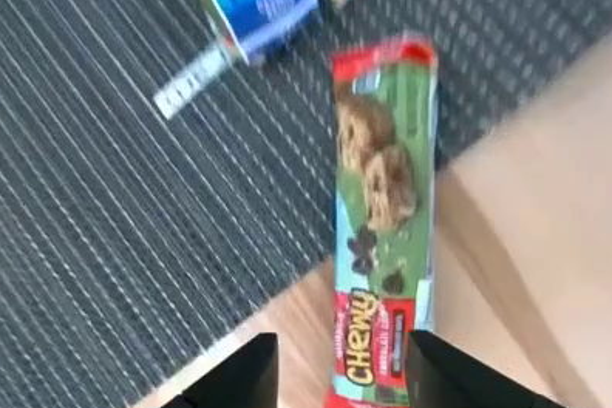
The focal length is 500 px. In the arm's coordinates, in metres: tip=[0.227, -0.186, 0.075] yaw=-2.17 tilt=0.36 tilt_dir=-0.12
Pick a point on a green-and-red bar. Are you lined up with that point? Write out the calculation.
Green-and-red bar: pixel (377, 218)
Spot straight below the gripper: (363, 318)
Gap right in the image ≈ 0.005 m
Gap up in the image ≈ 0.035 m
Image right, in the arm's axes = (cos(yaw), sin(yaw)) = (cos(-2.17), sin(-2.17)) = (-0.564, -0.826)
Image up, in the arm's axes = (-sin(yaw), cos(yaw)) = (0.826, -0.564)
Move = gap right × image right + gap up × image up = 0.005 × (-0.564, -0.826) + 0.035 × (0.826, -0.564) = (0.026, -0.024) m
Target = tip + move = (0.227, -0.186) + (0.026, -0.024) = (0.253, -0.210) m
Length of the move = √(0.026² + (-0.024)²) = 0.035 m
Lined up (within 0.02 m)? 0.035 ≥ 0.02, so no
